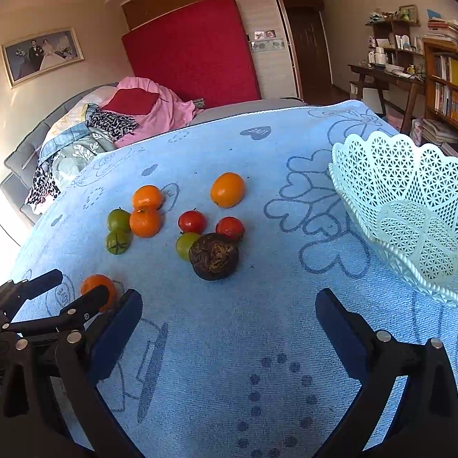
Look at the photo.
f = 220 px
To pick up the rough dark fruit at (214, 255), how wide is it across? 4.0 centimeters
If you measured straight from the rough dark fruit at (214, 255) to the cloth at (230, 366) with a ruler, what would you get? 8.6 centimeters
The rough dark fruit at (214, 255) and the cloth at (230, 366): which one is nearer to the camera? the cloth
